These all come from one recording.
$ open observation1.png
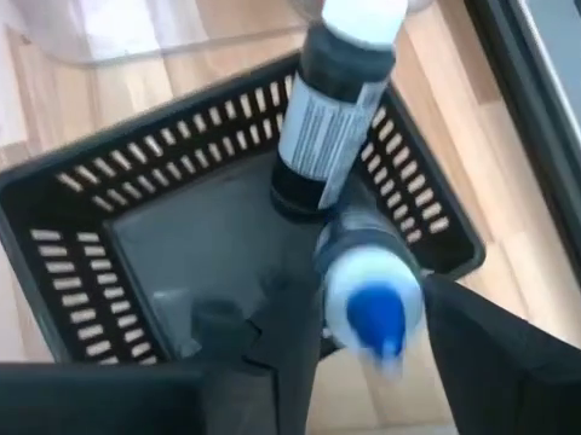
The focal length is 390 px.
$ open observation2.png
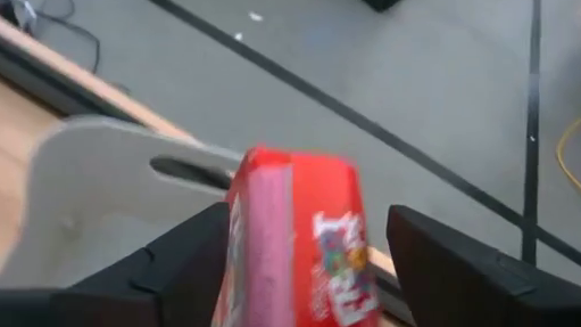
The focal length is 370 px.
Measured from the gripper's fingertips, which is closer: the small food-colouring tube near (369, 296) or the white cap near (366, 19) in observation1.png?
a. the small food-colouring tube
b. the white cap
a
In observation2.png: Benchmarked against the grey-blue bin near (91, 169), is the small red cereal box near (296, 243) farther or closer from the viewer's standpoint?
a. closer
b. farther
a
